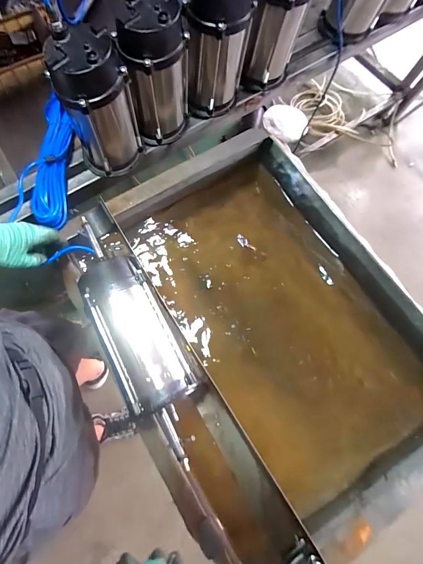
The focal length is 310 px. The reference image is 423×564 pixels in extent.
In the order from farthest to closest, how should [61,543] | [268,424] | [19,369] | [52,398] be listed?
[61,543] > [268,424] > [52,398] > [19,369]

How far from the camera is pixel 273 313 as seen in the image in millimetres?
796

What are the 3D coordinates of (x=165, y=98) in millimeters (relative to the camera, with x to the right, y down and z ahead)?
(-99, -381, 613)

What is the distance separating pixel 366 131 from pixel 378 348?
1.320 m

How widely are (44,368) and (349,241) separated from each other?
2.141 feet

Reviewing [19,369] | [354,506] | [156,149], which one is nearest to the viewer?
[19,369]

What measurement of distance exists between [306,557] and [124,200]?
0.700 m

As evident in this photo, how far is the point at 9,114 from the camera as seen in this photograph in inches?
27.51

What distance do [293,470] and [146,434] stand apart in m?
0.393

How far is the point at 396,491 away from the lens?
1.866 ft

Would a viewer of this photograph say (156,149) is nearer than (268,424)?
Yes

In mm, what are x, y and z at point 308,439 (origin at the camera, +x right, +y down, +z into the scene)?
(219, 367, 773)

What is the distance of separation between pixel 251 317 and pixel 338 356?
0.226 metres

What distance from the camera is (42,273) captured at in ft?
4.297

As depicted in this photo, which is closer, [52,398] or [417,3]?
[52,398]

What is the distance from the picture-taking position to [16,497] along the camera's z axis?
12.18 inches

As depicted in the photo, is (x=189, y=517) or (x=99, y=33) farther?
(x=189, y=517)

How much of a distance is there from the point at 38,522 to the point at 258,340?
0.545m

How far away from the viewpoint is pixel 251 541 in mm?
631

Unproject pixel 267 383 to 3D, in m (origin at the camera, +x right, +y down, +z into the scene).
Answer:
(0.127, 0.245, 0.785)

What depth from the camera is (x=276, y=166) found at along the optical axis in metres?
0.793

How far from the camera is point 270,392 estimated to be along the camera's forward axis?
786mm

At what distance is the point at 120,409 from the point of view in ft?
3.933
